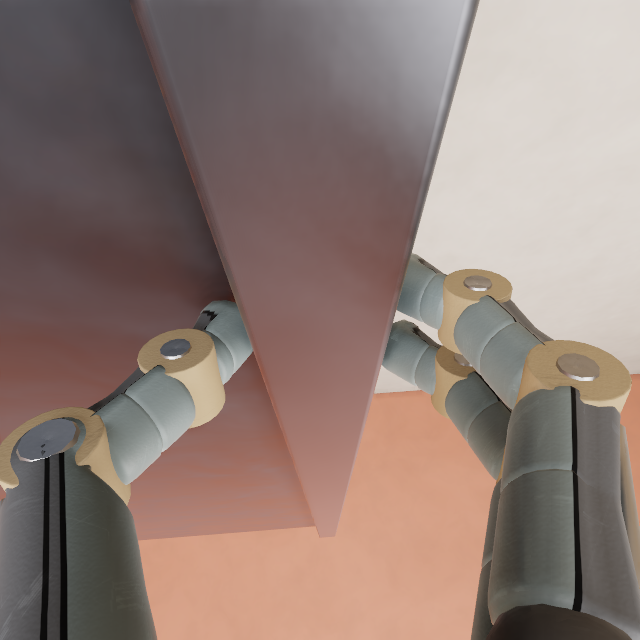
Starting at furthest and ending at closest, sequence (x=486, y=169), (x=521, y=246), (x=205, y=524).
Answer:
(x=521, y=246)
(x=486, y=169)
(x=205, y=524)

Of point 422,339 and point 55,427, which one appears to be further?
point 422,339

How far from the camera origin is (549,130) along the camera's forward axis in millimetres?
1173

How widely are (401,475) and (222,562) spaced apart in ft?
3.561

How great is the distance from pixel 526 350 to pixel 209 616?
2.846 meters

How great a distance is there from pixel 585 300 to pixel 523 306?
263 mm

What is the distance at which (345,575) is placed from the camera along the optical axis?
2489 mm

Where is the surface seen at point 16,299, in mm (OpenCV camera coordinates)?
(-72, -5, 113)

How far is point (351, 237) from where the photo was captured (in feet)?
0.222

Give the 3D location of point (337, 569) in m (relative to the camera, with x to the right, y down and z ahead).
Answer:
(0.093, 1.322, 2.503)

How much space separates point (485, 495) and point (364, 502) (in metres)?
0.683

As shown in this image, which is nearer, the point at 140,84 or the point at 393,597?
the point at 140,84

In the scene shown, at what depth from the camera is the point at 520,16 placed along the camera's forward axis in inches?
36.04

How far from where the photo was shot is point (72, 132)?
72 millimetres

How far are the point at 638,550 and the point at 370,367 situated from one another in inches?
2.58

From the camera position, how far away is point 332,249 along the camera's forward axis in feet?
0.229

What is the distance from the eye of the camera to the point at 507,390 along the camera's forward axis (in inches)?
3.14

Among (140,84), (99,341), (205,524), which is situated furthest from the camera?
(205,524)

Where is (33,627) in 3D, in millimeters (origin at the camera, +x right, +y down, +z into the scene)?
(-32, 34, 53)

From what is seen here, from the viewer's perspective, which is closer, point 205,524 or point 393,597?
point 205,524

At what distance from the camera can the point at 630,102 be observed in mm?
1115

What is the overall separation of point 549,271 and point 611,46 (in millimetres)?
921

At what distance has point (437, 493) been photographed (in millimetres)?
2668
